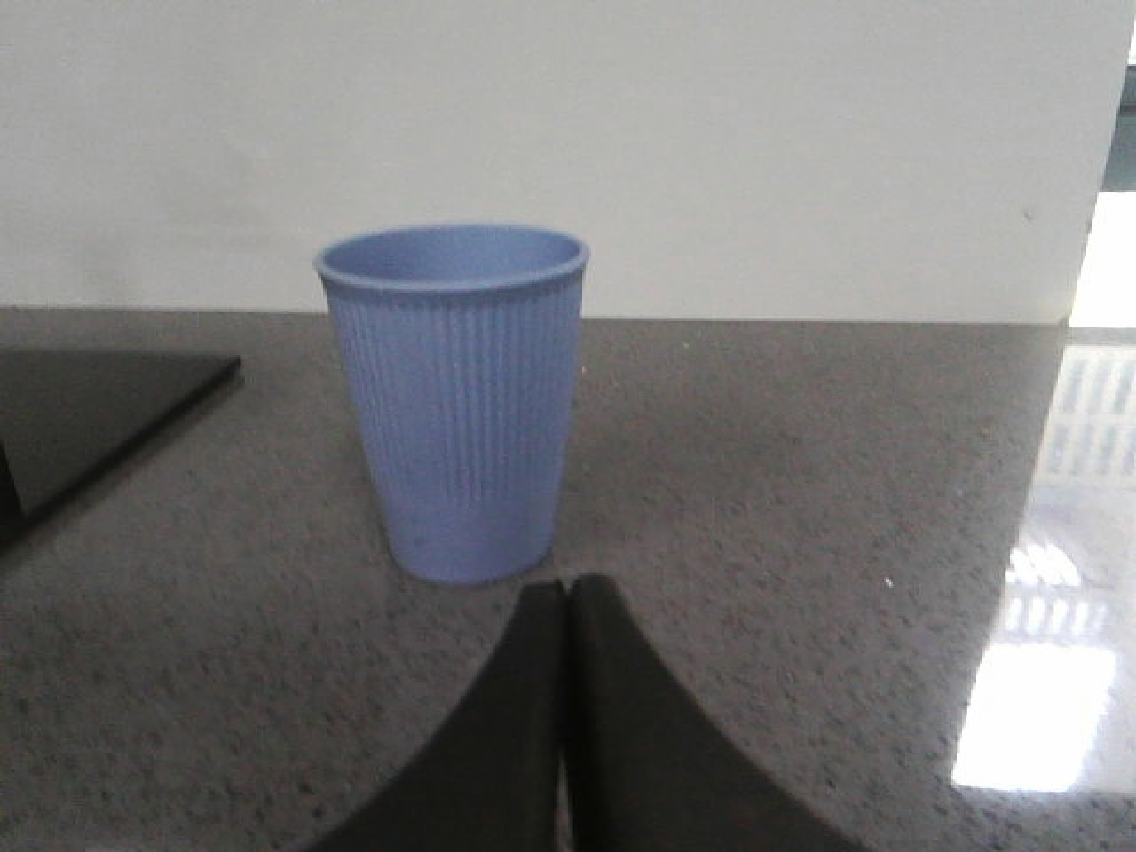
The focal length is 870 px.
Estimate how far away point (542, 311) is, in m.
0.24
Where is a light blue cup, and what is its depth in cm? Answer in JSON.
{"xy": [455, 318], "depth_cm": 23.2}
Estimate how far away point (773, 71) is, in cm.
49.7
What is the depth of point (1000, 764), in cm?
21.5
